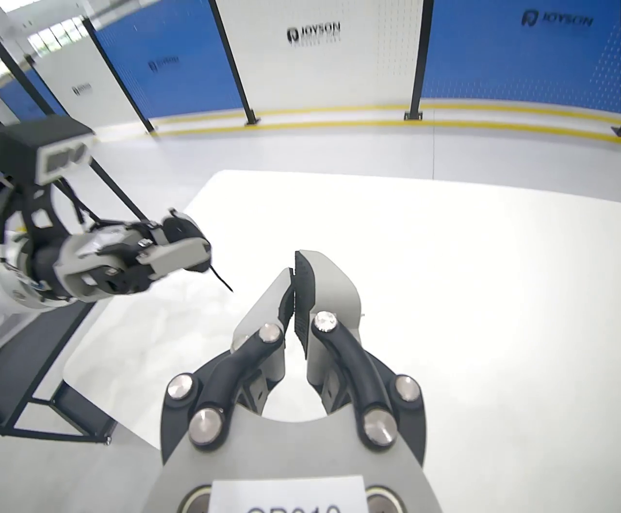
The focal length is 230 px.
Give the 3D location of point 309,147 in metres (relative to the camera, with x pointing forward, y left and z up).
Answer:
(1.797, -0.040, 0.836)

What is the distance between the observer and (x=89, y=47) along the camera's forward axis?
177.6 centimetres

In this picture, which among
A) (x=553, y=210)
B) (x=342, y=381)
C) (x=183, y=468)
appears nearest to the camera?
(x=183, y=468)

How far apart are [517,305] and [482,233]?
0.133 metres

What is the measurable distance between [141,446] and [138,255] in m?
1.044

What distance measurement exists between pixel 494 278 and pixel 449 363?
156mm

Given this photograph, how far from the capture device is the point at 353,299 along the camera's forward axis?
0.087 meters

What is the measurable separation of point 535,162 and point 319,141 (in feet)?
4.714

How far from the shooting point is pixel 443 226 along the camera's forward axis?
0.418 meters

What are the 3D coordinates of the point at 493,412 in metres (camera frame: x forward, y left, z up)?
(0.254, -0.216, -0.176)

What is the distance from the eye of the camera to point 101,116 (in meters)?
2.351

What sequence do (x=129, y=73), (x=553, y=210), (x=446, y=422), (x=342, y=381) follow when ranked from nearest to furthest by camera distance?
(x=342, y=381) < (x=446, y=422) < (x=553, y=210) < (x=129, y=73)

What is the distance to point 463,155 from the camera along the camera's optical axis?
4.918 ft

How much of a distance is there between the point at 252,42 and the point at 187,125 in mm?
1090

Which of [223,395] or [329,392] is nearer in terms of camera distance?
[223,395]

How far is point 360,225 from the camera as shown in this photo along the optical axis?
0.452 meters

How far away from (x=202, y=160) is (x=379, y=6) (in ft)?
5.211

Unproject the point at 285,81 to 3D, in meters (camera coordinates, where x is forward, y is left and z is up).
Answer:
(1.659, 0.134, 1.276)

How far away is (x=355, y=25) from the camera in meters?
1.313

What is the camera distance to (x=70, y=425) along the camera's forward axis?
0.888m

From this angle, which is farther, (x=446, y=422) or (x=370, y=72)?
(x=370, y=72)

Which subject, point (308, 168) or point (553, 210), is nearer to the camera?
point (553, 210)

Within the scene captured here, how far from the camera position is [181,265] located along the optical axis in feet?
0.647
